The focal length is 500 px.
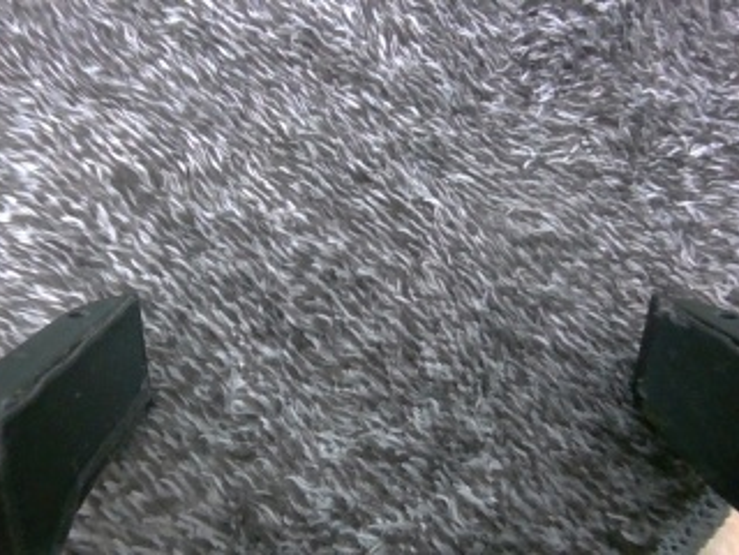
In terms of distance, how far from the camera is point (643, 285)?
10.1 cm

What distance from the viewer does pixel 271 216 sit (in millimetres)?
101

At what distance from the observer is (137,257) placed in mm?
97

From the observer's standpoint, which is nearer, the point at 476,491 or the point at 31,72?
the point at 476,491

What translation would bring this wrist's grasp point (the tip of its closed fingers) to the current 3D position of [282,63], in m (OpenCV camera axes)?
(-0.023, -0.057, 0.004)

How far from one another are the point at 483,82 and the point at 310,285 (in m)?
0.064

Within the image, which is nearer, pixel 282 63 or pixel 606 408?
pixel 606 408

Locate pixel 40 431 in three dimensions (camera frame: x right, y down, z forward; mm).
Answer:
(-40, 19, 58)

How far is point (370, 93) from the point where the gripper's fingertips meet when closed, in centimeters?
4.8

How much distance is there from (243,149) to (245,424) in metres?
0.057

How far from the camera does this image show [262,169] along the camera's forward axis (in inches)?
4.14

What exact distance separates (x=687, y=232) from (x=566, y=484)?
0.184ft

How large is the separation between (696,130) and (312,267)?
3.52 inches

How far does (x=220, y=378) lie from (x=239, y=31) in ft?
0.273

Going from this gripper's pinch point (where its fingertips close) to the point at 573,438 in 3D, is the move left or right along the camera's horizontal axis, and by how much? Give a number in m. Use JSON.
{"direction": "right", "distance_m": 0.034}

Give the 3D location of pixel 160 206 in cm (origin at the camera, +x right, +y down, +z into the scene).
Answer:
(-4.3, -1.4, 10.0)

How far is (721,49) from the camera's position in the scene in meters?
0.123

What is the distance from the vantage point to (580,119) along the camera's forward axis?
0.376 feet

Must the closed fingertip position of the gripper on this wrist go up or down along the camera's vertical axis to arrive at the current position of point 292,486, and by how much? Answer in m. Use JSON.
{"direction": "down", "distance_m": 0.030}

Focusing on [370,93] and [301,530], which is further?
[370,93]

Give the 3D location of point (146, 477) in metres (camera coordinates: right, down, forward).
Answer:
(-0.039, 0.035, 0.086)

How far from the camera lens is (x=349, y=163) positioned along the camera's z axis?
0.107m

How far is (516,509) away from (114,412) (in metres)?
0.069

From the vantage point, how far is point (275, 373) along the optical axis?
9.3 centimetres

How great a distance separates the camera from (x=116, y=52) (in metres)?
0.115
